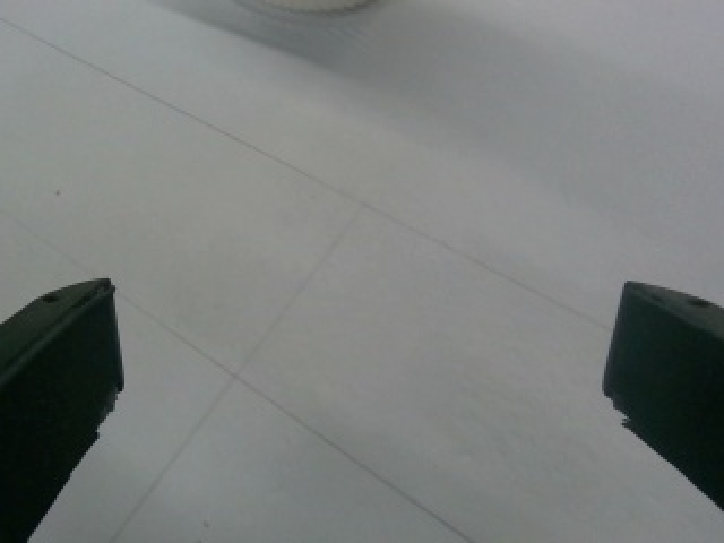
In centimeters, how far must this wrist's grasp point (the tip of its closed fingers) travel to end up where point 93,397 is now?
5.7

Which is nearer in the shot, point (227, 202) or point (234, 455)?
point (234, 455)

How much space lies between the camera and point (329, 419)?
0.179 metres

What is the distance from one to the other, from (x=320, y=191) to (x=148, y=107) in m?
0.106

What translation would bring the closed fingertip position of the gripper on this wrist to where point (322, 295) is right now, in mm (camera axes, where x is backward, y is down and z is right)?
(-88, 3, -15)

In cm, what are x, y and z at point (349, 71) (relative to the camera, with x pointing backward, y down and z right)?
(-25.7, -10.5, -0.7)

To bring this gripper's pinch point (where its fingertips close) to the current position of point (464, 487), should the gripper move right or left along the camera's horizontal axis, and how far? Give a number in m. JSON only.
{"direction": "right", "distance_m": 0.036}

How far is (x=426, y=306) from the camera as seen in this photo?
0.200 m

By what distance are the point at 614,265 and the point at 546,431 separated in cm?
7.5

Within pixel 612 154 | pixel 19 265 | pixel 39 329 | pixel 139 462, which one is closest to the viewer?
pixel 39 329

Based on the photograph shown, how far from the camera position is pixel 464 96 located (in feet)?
0.818

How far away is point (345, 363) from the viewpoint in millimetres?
189

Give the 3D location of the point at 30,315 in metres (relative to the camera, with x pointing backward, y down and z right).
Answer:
(-0.071, 0.007, -0.051)

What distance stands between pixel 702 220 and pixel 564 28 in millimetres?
125

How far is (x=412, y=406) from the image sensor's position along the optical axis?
0.598 ft

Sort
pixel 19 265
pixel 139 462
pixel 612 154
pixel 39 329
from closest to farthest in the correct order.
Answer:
pixel 39 329 < pixel 139 462 < pixel 19 265 < pixel 612 154

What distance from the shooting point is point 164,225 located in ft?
0.703

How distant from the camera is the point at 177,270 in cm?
20.5

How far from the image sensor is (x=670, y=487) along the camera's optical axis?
0.173 meters

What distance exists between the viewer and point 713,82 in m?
0.255

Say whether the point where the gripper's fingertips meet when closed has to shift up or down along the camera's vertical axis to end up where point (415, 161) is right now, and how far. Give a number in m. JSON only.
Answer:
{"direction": "up", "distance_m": 0.057}

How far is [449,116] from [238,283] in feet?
0.426

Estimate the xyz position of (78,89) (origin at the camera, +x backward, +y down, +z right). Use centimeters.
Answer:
(-25.2, -9.9, -15.4)

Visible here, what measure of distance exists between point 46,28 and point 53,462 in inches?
12.03

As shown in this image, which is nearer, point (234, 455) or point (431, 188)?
point (234, 455)

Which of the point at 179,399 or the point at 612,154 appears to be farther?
the point at 612,154

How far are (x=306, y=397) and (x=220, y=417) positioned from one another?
0.033 meters
